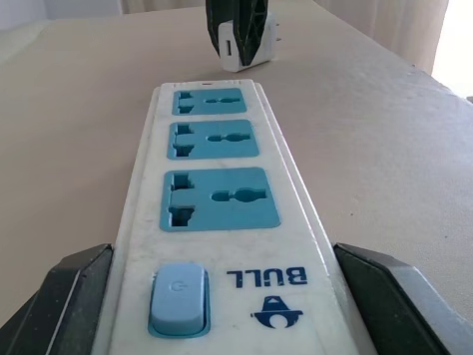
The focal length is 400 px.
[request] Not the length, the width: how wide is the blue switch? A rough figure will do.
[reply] 12 millimetres.
